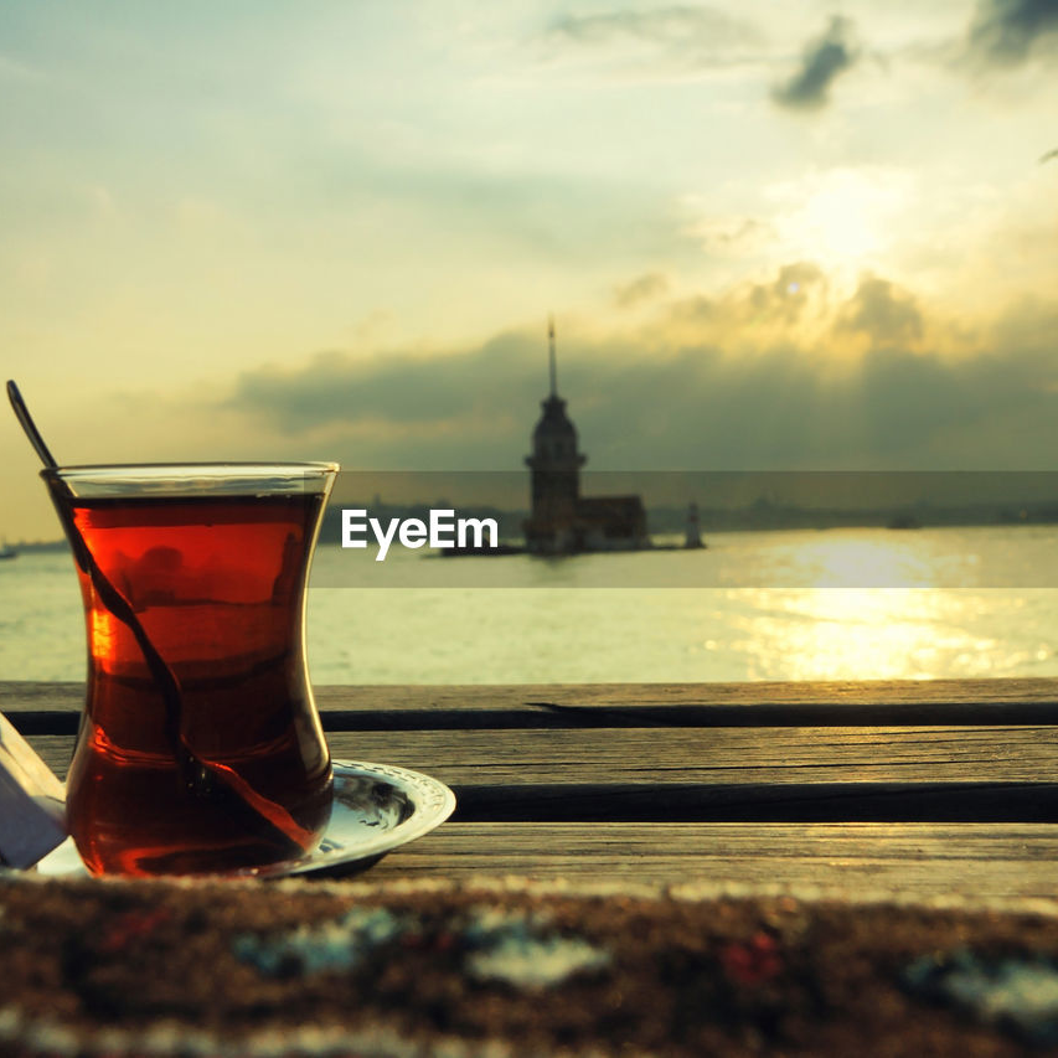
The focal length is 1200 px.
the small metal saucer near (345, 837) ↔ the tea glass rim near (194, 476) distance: 8.3 centimeters
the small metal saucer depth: 25.7 centimeters
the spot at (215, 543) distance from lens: 25.0 centimeters
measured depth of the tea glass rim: 24.6 centimeters
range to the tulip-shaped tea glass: 24.7 centimeters
